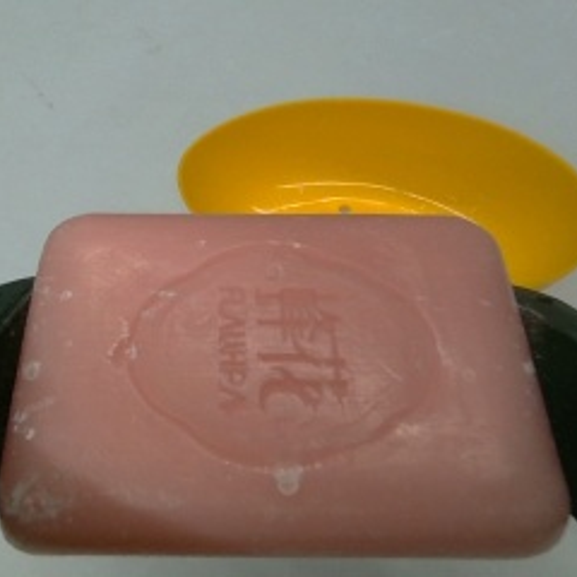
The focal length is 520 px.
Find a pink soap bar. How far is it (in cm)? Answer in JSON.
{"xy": [277, 402], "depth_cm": 6.8}
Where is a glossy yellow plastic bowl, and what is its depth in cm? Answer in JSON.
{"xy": [337, 155], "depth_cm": 19.3}
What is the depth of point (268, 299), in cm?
7.5
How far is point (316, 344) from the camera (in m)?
0.071
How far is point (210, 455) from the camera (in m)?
0.065
